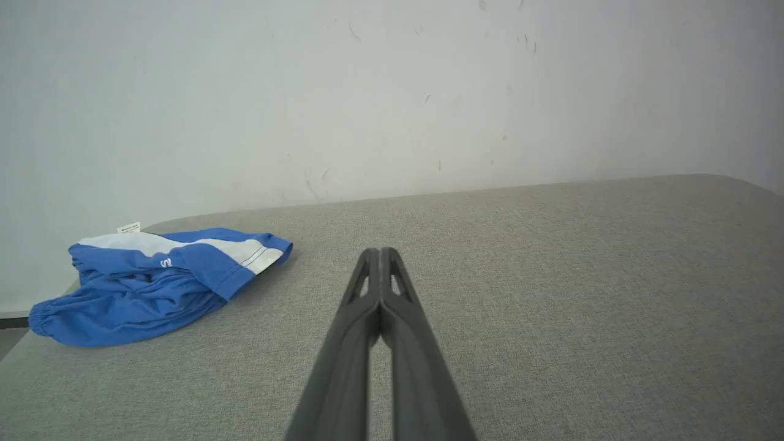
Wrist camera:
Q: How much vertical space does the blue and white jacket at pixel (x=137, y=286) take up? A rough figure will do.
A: Around 2 inches
